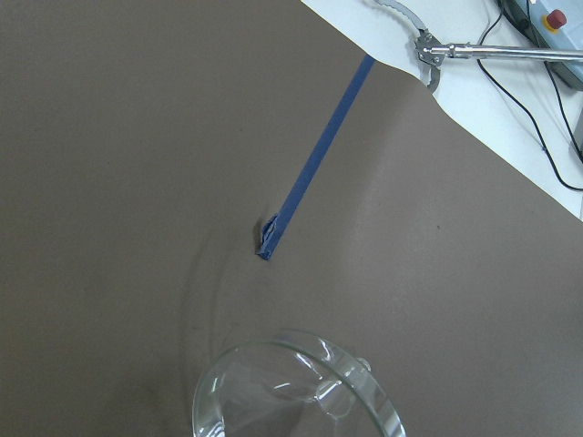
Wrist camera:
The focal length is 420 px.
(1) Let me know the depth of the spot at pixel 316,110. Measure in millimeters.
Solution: 331 mm
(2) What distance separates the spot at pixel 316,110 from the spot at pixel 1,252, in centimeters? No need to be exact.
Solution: 23 cm
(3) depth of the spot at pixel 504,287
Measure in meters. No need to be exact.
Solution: 0.36 m
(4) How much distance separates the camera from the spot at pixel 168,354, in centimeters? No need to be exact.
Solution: 24 cm
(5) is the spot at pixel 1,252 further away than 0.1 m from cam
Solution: Yes
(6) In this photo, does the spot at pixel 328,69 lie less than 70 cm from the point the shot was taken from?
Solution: Yes
